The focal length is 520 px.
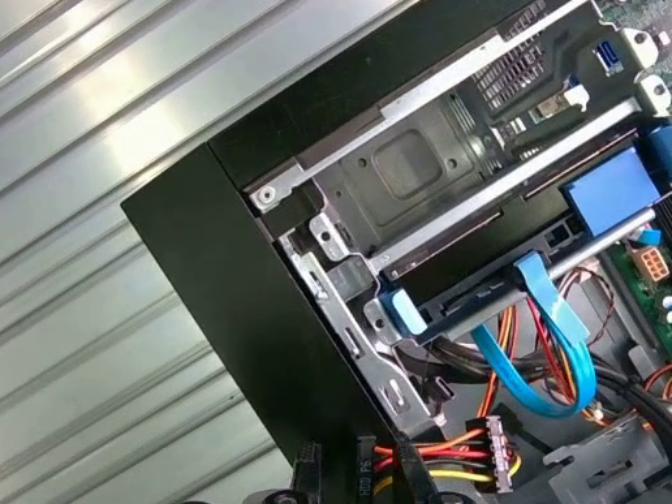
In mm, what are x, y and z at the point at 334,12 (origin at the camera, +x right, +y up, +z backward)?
(-1, 153, -331)

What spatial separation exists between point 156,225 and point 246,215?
30mm

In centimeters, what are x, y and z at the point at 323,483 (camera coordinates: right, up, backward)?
(-0.4, -7.7, -16.8)

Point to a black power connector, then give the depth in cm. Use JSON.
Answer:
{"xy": [362, 468], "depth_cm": 15.7}

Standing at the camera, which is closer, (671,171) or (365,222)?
(671,171)

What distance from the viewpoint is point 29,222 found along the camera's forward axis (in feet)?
1.13

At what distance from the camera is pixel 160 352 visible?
34.6 cm

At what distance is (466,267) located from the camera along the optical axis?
18.4 cm

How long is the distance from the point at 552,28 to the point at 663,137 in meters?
0.06

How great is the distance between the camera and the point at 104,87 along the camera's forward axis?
337mm

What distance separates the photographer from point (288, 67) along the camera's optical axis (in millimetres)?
334

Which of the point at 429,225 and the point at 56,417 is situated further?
the point at 56,417

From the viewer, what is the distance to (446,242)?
0.18 m

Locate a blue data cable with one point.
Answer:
[584, 371]

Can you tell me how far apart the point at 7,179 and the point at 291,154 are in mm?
275

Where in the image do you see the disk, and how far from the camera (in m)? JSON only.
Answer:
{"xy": [486, 294], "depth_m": 0.186}

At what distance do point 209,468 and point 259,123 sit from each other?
10.78 inches

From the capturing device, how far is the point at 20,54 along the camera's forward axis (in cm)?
33.6

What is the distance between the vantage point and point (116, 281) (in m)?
0.34
